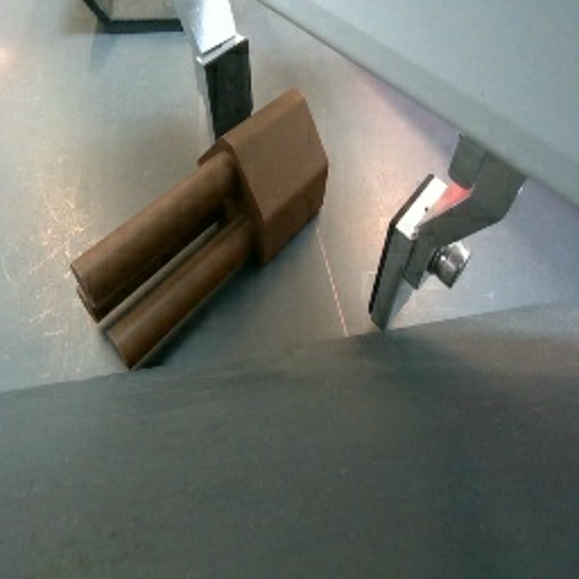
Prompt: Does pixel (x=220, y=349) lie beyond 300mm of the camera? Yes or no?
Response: no

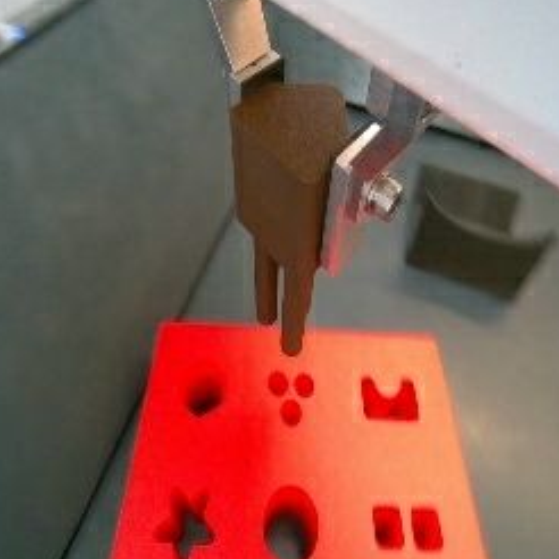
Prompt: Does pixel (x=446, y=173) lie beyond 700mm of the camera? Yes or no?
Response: no

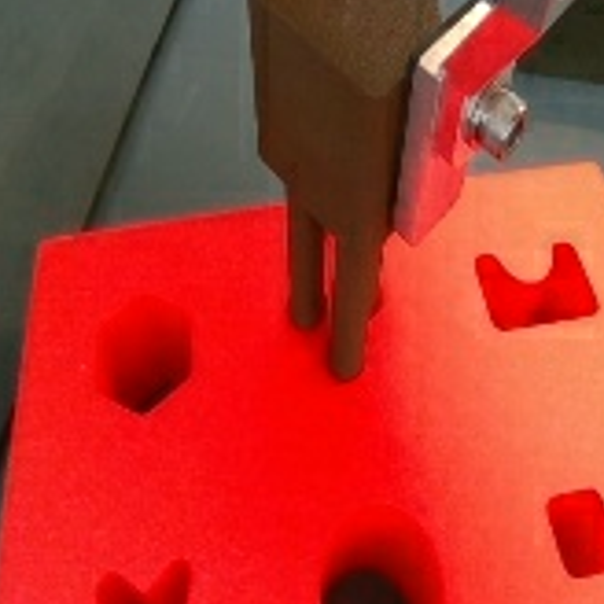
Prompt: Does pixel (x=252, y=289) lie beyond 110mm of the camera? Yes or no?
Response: yes

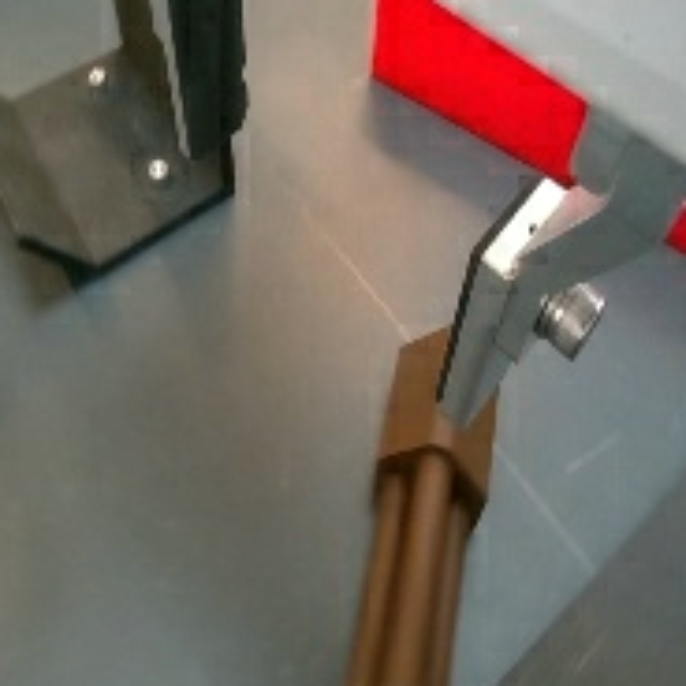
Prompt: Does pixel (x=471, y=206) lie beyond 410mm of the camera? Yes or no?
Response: no

